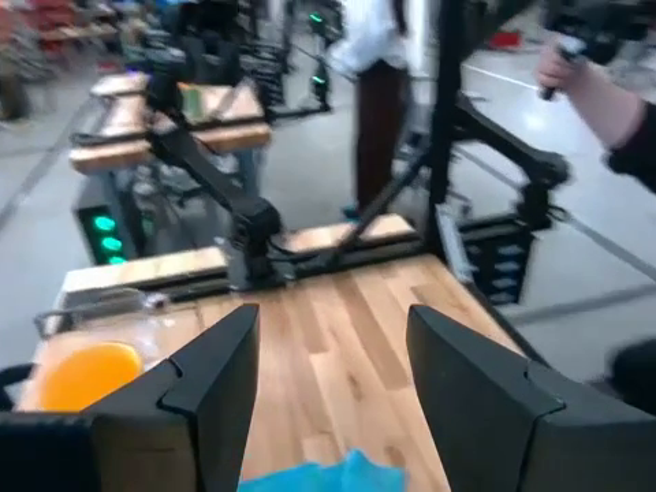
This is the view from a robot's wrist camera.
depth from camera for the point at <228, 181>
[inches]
31.2
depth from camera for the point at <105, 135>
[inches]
71.5
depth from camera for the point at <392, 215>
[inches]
40.9
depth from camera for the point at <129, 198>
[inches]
76.4
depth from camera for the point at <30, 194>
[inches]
127.3
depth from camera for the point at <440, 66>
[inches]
29.9
